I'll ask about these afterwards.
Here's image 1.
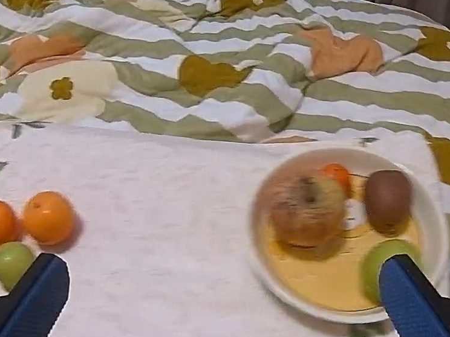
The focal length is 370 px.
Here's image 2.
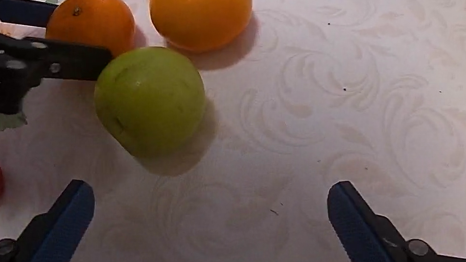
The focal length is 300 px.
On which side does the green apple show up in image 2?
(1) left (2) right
1
